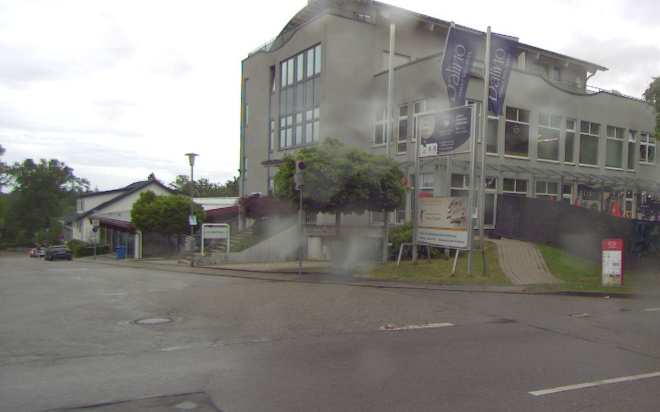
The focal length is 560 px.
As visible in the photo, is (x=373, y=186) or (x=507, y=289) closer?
(x=507, y=289)

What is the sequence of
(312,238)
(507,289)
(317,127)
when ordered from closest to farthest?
1. (507,289)
2. (312,238)
3. (317,127)

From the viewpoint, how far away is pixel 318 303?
987 centimetres

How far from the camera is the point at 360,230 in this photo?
95.4 feet

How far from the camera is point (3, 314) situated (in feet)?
29.6

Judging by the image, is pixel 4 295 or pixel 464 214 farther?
pixel 464 214

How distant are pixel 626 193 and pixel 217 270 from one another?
1067 inches

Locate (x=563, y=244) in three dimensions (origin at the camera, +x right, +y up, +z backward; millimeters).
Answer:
(9158, -1441, -21024)

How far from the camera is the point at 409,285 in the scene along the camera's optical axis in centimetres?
1309

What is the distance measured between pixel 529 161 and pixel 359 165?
50.1 ft

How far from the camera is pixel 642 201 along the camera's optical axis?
34.5 meters

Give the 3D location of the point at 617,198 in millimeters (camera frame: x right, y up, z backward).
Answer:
(17992, 461, -33243)

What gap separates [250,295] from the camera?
11002 mm

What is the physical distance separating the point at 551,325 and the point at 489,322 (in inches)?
36.6

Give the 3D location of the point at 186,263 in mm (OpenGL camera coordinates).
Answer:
(-5936, -2350, -24286)

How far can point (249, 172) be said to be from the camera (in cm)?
3950

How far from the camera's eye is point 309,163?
17632 mm

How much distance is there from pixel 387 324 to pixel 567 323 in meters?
2.81

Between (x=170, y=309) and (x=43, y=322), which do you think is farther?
(x=170, y=309)

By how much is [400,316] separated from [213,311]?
302 cm

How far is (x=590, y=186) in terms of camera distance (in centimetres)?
3179

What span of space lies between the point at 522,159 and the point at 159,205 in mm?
25380

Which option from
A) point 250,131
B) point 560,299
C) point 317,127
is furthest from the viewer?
point 250,131
